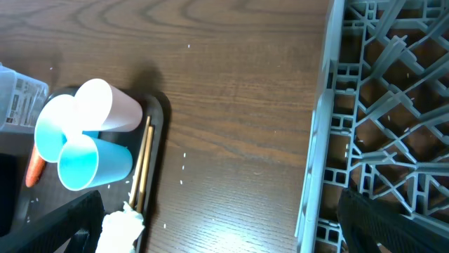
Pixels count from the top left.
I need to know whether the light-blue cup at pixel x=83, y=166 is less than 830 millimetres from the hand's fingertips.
Yes.
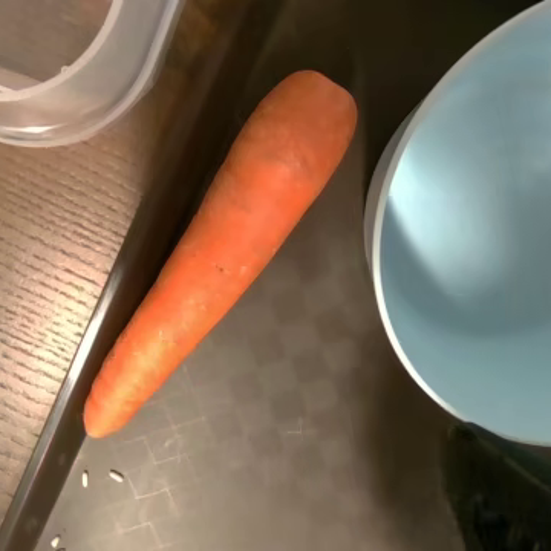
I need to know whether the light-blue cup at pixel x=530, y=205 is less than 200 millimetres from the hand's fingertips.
Yes.
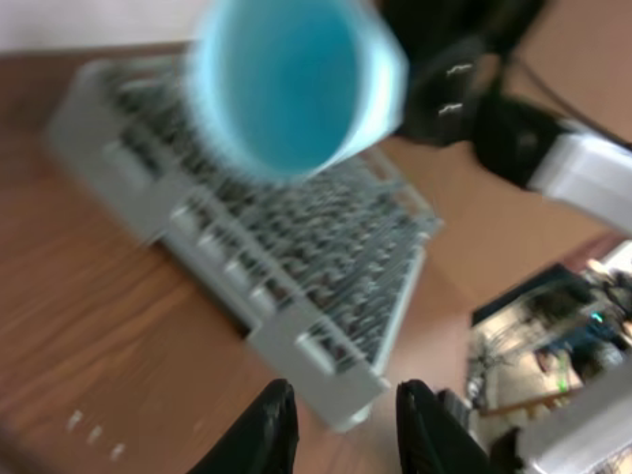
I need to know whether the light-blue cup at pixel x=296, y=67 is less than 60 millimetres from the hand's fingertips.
No.
